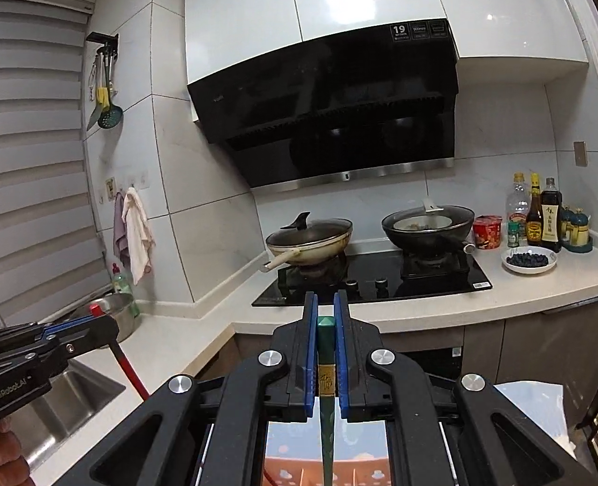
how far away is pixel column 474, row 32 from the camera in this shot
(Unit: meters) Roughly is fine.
0.57 m
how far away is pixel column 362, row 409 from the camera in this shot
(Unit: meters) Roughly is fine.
0.06 m
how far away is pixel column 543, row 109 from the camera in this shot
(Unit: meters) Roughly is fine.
0.84 m
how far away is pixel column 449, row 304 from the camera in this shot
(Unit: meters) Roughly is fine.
0.69 m
